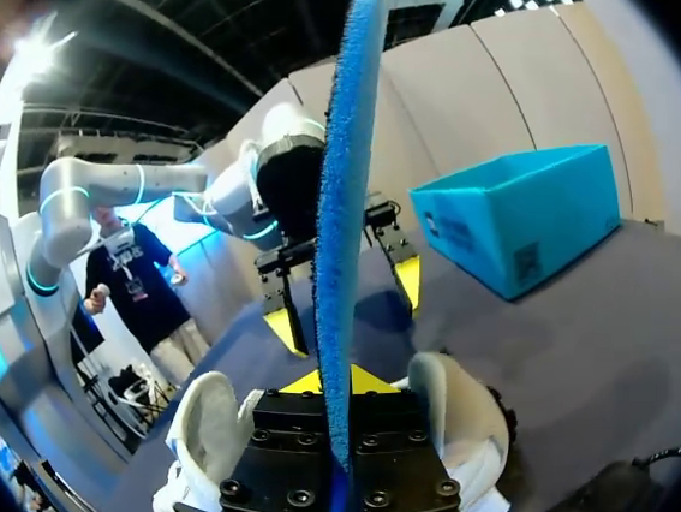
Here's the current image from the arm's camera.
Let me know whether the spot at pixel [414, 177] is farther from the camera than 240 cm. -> nope
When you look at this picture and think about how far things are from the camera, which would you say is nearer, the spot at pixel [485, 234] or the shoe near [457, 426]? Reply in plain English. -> That would be the shoe near [457, 426].
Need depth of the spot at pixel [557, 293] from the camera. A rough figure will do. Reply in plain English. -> It's 22 cm away.
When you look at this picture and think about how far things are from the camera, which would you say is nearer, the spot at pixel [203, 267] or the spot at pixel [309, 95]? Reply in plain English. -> the spot at pixel [309, 95]
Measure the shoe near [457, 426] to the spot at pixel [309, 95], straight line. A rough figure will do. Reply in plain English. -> Estimated: 177 cm.
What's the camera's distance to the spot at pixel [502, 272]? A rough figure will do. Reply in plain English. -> Approximately 26 cm.
